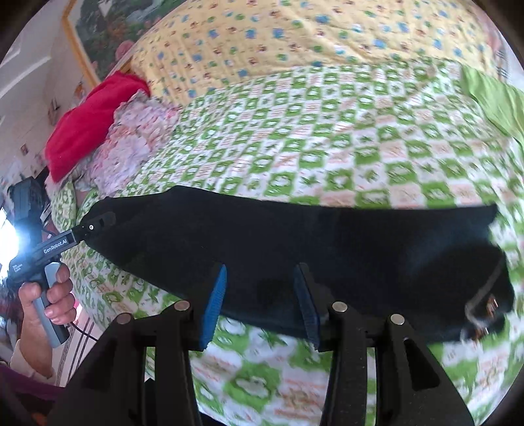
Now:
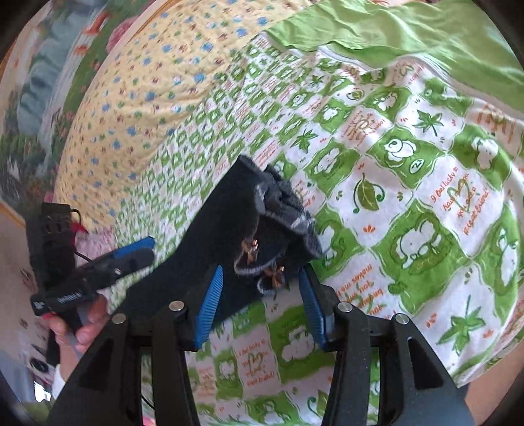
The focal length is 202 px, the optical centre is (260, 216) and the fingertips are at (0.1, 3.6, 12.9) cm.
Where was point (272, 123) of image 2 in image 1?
[465, 163]
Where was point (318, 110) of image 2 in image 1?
[506, 199]
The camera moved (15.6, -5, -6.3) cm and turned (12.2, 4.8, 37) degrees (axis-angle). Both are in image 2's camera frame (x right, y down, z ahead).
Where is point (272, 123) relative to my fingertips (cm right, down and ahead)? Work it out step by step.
Match in image 1: (465, 163)
Lens distortion: too large to triangulate
Depth ≈ 26.1 cm
Right of the camera ≈ 1.7 cm
Down from the camera ≈ -13.0 cm
Offset = (right, down, depth) - fingertips = (1.7, -13.0, 26.1) - (0.1, 3.6, 12.9) = (1.6, -16.6, 13.2) cm
Between the fingers? no
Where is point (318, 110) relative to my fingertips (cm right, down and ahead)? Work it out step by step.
Match in image 1: (506, 199)
Lens distortion: too large to triangulate
Depth ≈ 19.3 cm
Right of the camera ≈ 6.3 cm
Down from the camera ≈ -11.6 cm
Offset = (right, down, depth) - fingertips = (6.3, -11.6, 19.3) - (0.1, 3.6, 12.9) = (6.2, -15.2, 6.4) cm
Between the fingers? no
